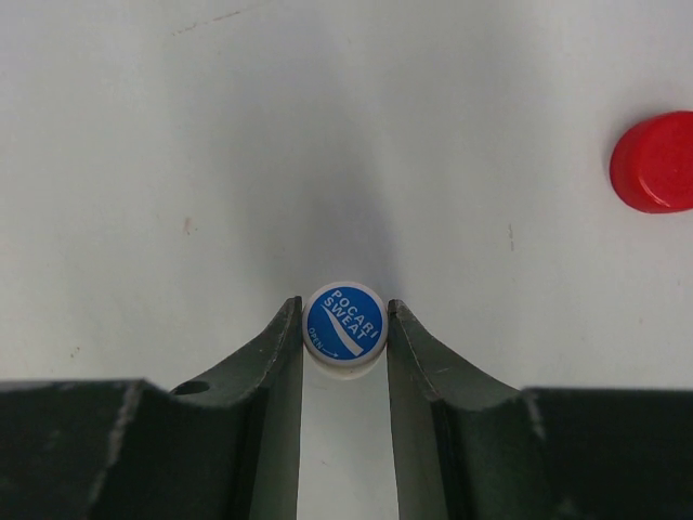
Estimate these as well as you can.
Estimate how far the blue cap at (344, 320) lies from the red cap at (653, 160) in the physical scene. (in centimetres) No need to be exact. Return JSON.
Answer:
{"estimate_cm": 11}
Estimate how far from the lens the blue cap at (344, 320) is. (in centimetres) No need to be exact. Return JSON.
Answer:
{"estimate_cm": 13}
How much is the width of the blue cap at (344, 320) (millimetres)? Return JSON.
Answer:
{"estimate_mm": 25}
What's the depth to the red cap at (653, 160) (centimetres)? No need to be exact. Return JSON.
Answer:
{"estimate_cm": 13}
